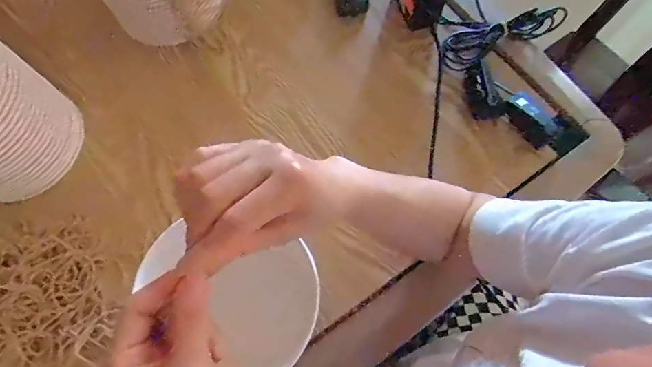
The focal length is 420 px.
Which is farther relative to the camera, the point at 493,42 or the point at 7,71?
the point at 493,42

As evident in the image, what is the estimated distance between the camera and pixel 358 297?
19.26 inches

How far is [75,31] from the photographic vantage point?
65.1cm

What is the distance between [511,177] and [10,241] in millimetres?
625

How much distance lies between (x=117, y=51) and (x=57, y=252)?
0.991 ft

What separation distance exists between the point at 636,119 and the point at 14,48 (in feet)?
3.125

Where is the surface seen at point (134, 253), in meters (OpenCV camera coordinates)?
(-0.238, 0.087, 0.527)

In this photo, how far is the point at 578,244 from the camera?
0.999ft

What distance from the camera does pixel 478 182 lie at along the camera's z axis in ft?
1.790

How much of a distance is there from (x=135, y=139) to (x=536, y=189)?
0.540 metres

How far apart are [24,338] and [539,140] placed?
0.652m

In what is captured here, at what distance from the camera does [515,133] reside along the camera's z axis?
0.545 meters

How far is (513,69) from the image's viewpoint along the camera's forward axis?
569mm

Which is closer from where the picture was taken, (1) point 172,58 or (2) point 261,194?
(2) point 261,194

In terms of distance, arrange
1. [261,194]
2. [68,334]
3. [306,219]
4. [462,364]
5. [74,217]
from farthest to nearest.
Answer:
[74,217] > [68,334] > [462,364] > [306,219] > [261,194]

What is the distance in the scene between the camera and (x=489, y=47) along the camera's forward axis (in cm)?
57.3

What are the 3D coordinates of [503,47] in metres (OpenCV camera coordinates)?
(0.247, -0.189, 0.579)

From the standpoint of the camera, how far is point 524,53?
0.585 metres

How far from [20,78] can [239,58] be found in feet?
0.861

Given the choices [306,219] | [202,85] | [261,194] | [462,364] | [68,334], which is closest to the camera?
[261,194]

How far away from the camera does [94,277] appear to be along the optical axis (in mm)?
505

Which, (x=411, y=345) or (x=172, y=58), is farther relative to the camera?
(x=172, y=58)

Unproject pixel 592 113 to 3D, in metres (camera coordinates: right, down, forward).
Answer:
(0.361, -0.095, 0.565)
